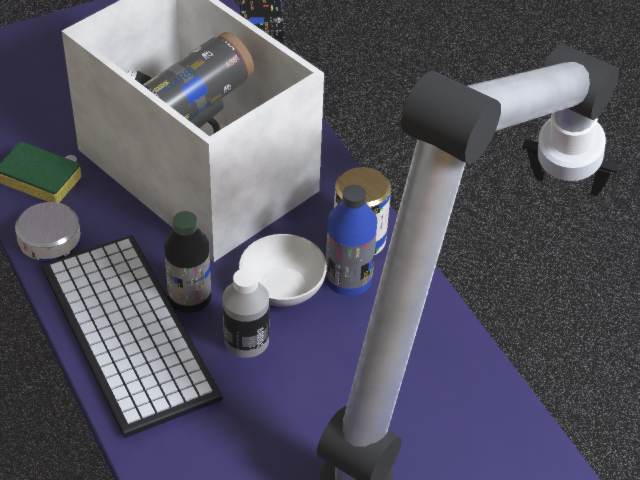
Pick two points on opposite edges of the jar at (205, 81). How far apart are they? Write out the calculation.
Physical size ≈ 7.2 cm
Edges: (186, 55), (218, 100)
Size in the image = √((218 - 186)² + (100 - 55)²) = 55 px
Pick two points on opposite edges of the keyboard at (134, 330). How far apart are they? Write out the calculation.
Physical size ≈ 13.0 cm
Edges: (84, 355), (174, 312)
Size in the image = √((174 - 84)² + (355 - 312)²) = 100 px
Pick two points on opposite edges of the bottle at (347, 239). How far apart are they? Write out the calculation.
Physical size ≈ 6.3 cm
Edges: (327, 239), (375, 241)
Size in the image = √((375 - 327)² + (241 - 239)²) = 48 px
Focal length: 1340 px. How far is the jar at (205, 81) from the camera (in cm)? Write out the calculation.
Depth = focal length × physical size / size in the image = 1340 × 7.2 / 55 = 175.4 cm
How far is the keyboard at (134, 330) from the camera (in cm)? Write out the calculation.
Depth = focal length × physical size / size in the image = 1340 × 13.0 / 100 = 174.2 cm
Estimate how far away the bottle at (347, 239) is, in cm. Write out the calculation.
Depth = focal length × physical size / size in the image = 1340 × 6.3 / 48 = 175.9 cm
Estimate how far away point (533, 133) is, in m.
3.376
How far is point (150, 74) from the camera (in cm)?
197.3
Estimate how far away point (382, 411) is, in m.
1.454
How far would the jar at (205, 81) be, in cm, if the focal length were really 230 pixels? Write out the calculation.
Depth = focal length × physical size / size in the image = 230 × 7.2 / 55 = 30.1 cm
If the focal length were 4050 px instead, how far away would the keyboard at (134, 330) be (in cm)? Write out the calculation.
Depth = focal length × physical size / size in the image = 4050 × 13.0 / 100 = 526.5 cm
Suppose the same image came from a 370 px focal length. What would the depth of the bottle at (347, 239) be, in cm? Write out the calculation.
Depth = focal length × physical size / size in the image = 370 × 6.3 / 48 = 48.6 cm
